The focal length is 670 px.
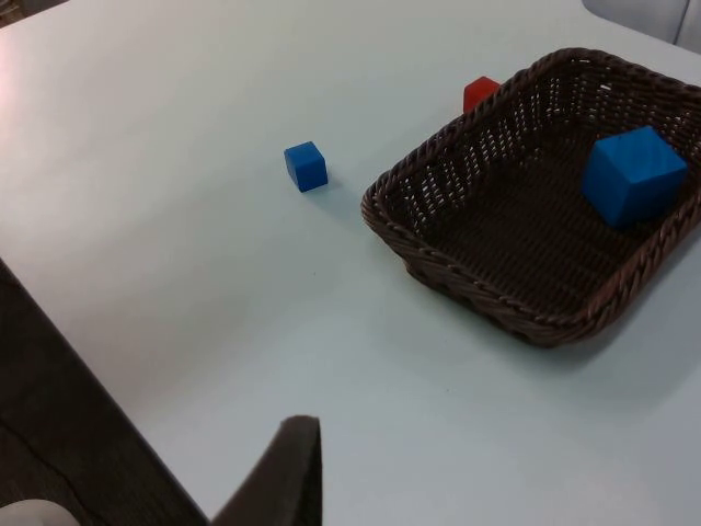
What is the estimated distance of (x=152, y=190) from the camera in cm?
60.3

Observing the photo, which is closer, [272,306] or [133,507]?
[272,306]

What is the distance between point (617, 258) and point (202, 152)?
1.249 feet

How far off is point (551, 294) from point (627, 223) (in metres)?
0.091

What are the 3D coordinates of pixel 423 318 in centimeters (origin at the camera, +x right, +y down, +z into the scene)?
(5.4, 2.6, 48.8)

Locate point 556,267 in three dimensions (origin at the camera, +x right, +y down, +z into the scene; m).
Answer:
(0.154, -0.011, 0.497)

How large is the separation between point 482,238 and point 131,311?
0.275 m

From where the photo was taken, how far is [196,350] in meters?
0.481

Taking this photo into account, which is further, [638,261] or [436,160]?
[436,160]

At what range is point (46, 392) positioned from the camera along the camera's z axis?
1.375 metres

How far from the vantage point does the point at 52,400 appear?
1362 millimetres

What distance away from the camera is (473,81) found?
2.100 ft

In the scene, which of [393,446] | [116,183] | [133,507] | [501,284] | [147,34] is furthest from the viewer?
[133,507]

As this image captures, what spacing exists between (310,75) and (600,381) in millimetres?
448

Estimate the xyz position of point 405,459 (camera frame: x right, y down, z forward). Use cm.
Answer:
(3.5, 11.0, 41.4)

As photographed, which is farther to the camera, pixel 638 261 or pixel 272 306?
pixel 272 306

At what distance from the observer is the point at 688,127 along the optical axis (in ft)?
1.749

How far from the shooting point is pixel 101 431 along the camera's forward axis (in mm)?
1305

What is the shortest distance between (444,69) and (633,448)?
449 mm

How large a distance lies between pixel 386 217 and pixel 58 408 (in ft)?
3.658

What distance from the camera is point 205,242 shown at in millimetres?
554

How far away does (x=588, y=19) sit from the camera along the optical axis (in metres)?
0.762

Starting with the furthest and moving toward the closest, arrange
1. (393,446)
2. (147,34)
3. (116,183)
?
1. (147,34)
2. (116,183)
3. (393,446)
